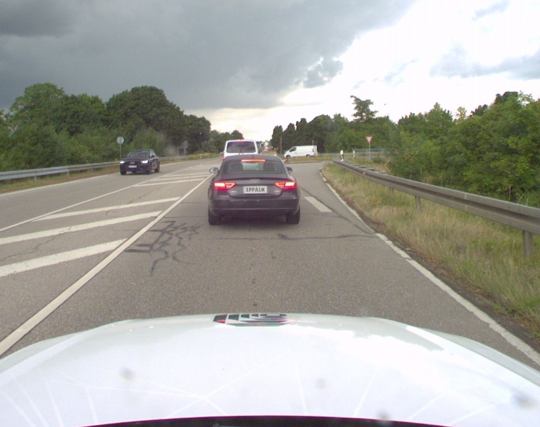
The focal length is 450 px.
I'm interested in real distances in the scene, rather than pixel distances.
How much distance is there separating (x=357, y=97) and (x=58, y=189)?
210 feet

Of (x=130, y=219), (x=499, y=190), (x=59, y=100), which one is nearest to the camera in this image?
(x=130, y=219)

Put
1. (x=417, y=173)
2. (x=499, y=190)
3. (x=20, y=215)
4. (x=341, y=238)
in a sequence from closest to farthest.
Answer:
(x=341, y=238)
(x=20, y=215)
(x=499, y=190)
(x=417, y=173)

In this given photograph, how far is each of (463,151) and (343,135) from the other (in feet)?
152

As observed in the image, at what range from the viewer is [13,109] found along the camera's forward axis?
71.1 meters

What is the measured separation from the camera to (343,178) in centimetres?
1819

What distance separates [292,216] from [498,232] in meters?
3.55

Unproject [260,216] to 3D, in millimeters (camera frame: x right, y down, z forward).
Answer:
(-222, 34, 8565)

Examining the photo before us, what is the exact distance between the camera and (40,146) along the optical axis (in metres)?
23.7

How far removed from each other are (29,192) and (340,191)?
11341mm

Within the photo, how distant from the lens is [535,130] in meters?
23.3

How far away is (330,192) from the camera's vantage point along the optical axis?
15.2 metres

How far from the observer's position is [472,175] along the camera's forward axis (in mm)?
25241

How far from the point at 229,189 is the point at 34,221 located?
457 cm

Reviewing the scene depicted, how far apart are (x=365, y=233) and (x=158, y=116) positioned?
6498cm

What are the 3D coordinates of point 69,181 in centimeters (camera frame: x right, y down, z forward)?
(-1031, -162, 2233)

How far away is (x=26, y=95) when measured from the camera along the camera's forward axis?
68504 mm

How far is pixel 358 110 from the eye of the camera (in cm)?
7377

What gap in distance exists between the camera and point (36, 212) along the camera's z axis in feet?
35.9

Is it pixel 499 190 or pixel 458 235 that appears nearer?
pixel 458 235

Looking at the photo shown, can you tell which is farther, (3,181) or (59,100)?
(59,100)

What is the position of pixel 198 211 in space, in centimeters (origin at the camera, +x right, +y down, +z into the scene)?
(-178, -6, 1091)

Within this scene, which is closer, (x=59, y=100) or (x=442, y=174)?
(x=442, y=174)
